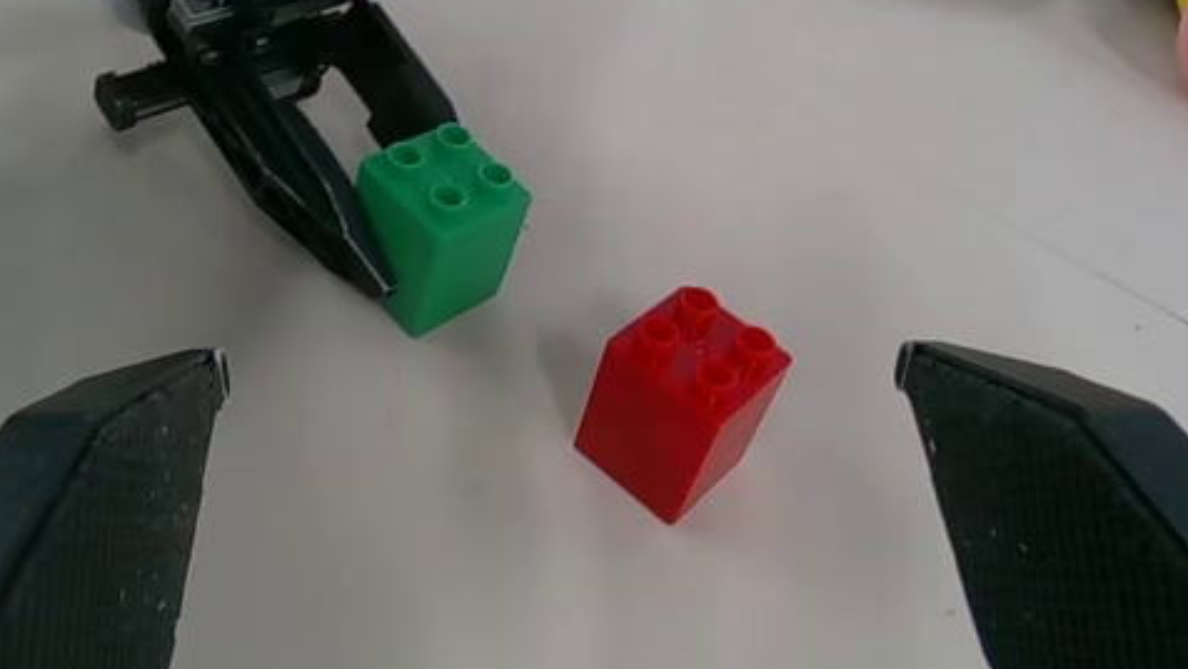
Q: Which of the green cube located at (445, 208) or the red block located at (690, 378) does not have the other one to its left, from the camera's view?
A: the green cube
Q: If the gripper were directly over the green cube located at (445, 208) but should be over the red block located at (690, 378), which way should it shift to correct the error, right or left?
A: right
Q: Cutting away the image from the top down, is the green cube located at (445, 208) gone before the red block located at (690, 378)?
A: yes
